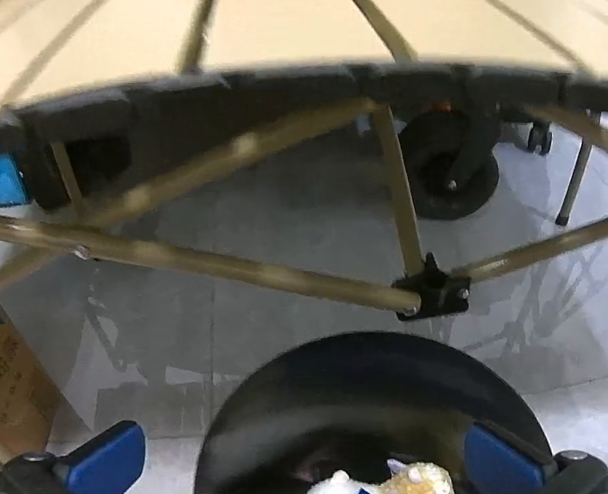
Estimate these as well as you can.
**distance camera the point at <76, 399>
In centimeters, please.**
61.3 centimeters

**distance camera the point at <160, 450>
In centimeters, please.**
55.8 centimeters

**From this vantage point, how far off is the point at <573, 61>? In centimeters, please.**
13.9 centimeters

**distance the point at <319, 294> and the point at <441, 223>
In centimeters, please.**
60.4 centimeters

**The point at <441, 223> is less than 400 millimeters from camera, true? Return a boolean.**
False

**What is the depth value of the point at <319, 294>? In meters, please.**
0.290 meters

